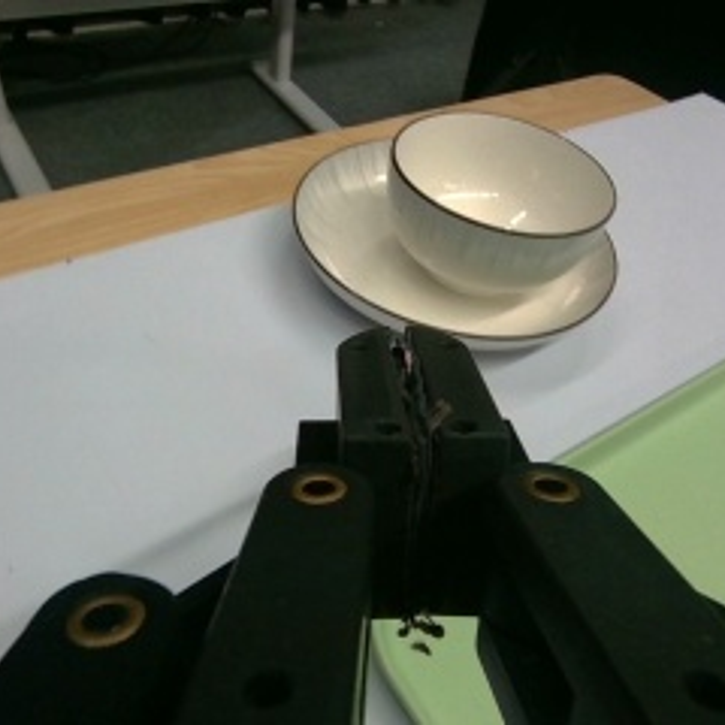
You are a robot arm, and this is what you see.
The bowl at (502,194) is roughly 11.1 centimetres across.
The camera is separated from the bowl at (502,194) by 37.6 centimetres.
